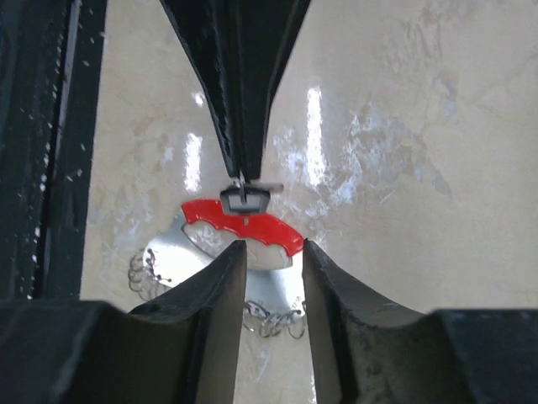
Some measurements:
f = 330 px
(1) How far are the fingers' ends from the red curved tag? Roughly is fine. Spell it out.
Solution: fifteen centimetres
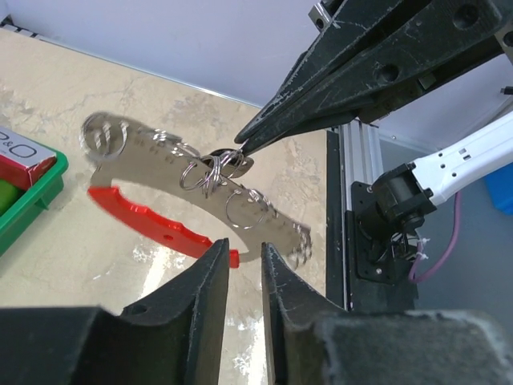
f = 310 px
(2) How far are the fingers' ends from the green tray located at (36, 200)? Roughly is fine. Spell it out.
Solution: thirty-six centimetres
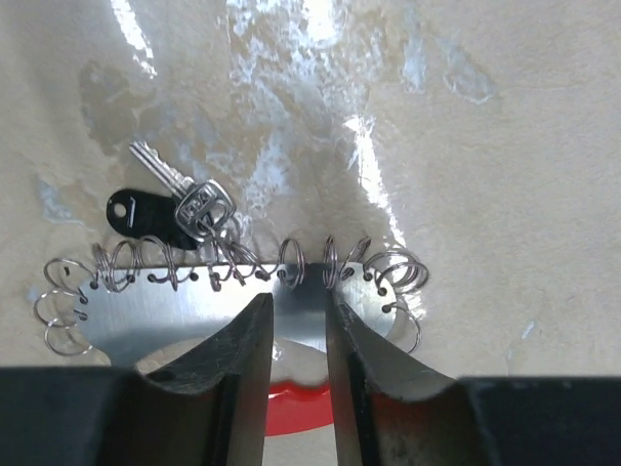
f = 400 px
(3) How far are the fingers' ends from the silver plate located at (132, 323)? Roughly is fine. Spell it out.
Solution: nine centimetres
